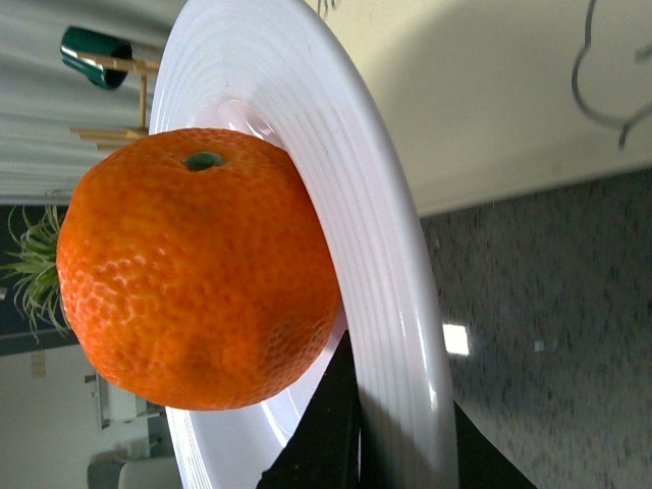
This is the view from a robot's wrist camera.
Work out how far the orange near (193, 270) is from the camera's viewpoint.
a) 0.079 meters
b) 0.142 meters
a)
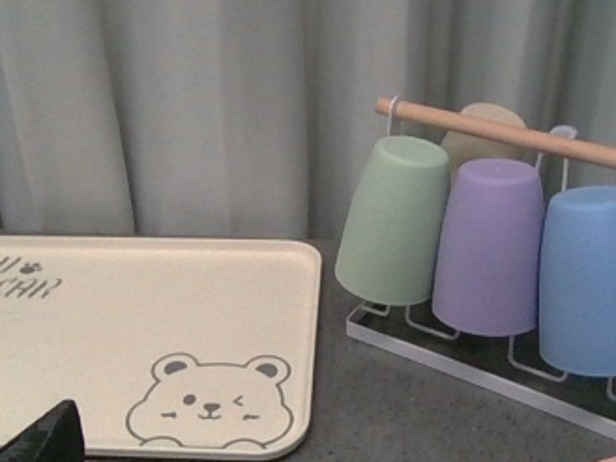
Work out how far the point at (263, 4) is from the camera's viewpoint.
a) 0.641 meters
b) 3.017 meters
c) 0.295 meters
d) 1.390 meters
a)
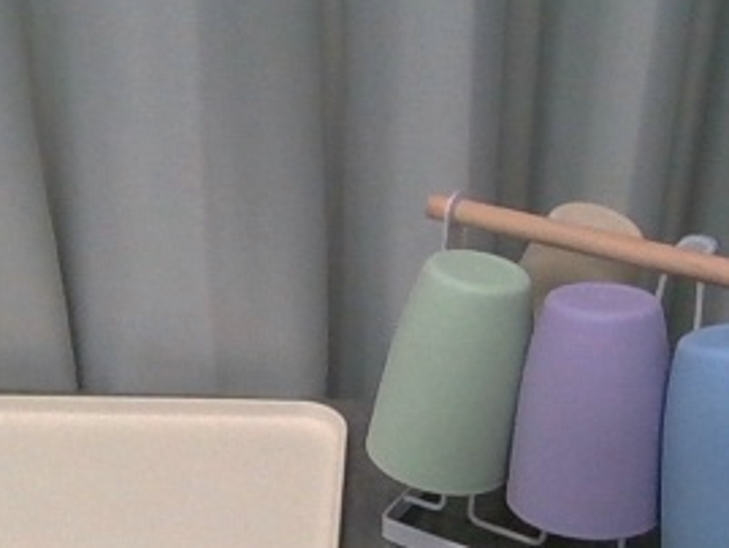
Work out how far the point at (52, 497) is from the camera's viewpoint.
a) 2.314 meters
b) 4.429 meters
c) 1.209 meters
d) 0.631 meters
d)
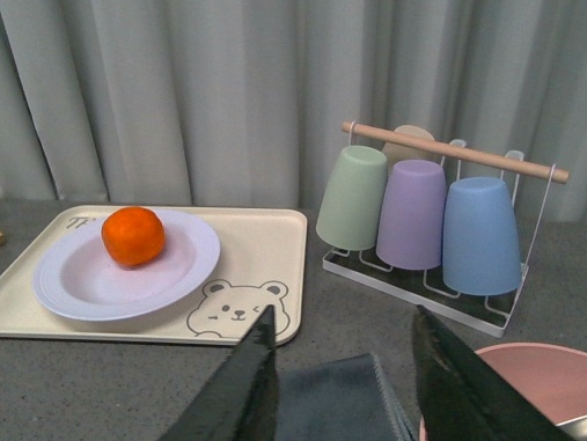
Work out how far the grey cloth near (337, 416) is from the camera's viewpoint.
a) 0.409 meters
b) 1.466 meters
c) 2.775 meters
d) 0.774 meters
a)
